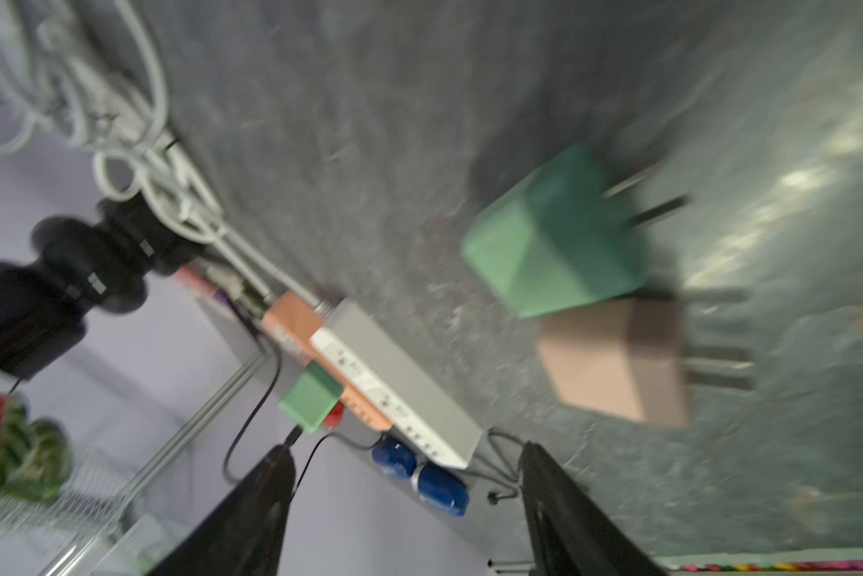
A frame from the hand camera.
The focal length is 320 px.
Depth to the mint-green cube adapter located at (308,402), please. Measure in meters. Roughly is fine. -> 0.28
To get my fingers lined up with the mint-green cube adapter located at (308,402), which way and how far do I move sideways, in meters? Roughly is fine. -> 0.09 to the left
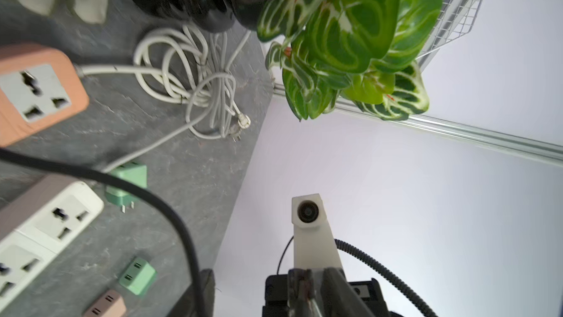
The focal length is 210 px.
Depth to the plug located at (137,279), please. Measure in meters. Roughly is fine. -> 0.32
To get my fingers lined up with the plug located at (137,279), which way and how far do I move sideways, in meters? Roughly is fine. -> 0.20 to the left
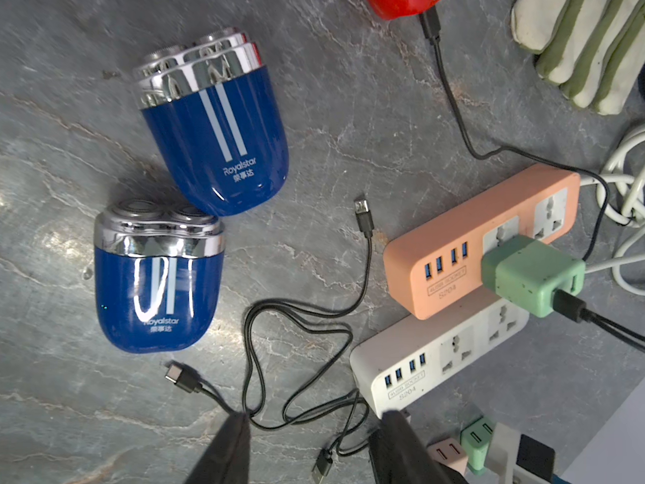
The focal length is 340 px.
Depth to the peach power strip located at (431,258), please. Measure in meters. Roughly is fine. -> 0.22
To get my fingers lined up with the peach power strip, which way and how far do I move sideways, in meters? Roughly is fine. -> 0.08 to the right
